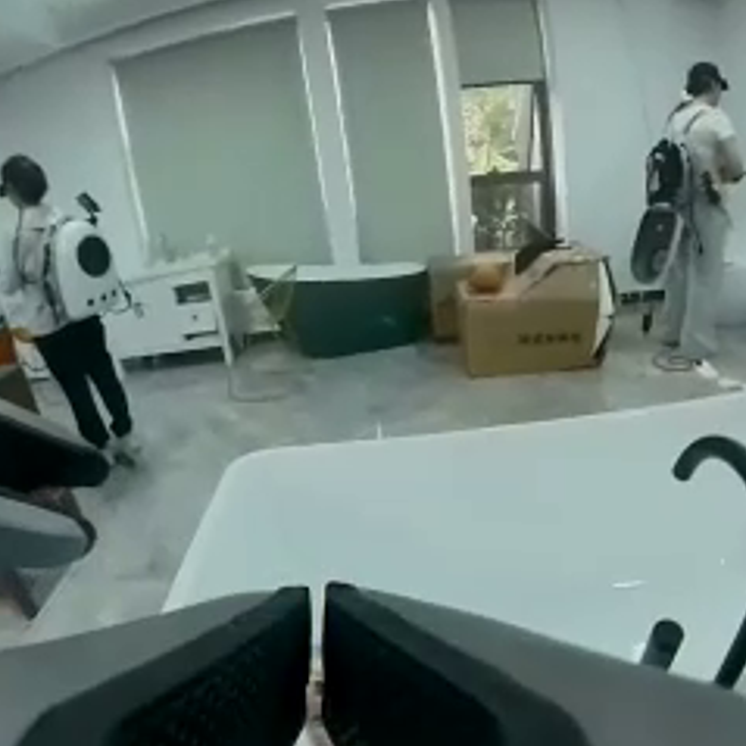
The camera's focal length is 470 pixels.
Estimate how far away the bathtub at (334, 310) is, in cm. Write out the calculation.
Real span ~ 107.8 cm
Edge pixels: (277, 312), (430, 308)
Span in pixels = sqrt((430 - 277)**2 + (312 - 308)**2) = 153 px
Depth = focal length * real span / span in pixels = 470 * 107.8 / 153 = 331.2 cm
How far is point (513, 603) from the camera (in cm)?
106.0
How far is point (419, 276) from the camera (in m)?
3.203
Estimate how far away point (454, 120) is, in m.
3.387
